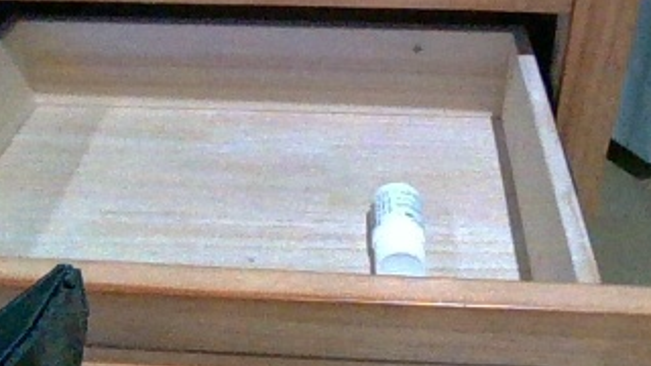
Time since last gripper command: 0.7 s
Q1. Where along the depth axis is the tiny white medicine bottle at pixel column 399, row 226, counting from the camera?
A1. Estimated at 387 millimetres.

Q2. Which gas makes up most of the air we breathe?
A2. Nitrogen

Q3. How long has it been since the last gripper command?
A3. It has been 0.7 seconds since the last gripper command.

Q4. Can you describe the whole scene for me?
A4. A wooden drawer is pulled open, with a pale interior and a warmer brown front edge. Inside it, a white container lies near the front, toward the right. A dark gripper tip pokes in at the lower left, and a bit of floor is visible at the right edge.

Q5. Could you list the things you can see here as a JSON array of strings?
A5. ["open wooden drawer", "white bottle", "dark gripper finger", "wooden cabinet frame", "floor"]

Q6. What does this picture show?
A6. A small white bottle with a printed label lies in an otherwise empty open wooden drawer.

